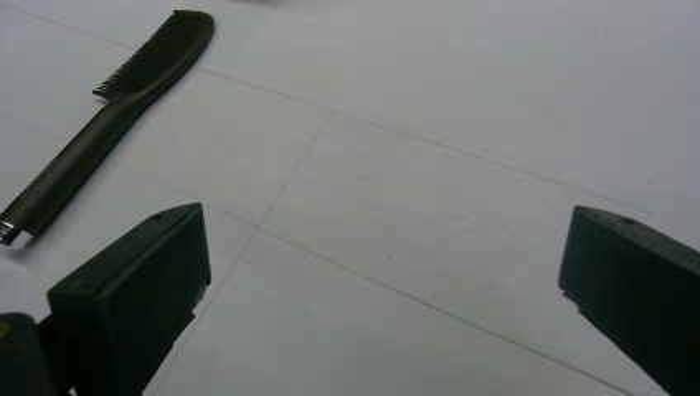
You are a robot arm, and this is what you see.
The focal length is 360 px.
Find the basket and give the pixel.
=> I can't see the basket here.
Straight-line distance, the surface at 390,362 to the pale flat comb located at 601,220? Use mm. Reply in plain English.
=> This image doesn't seem to have a pale flat comb in it.
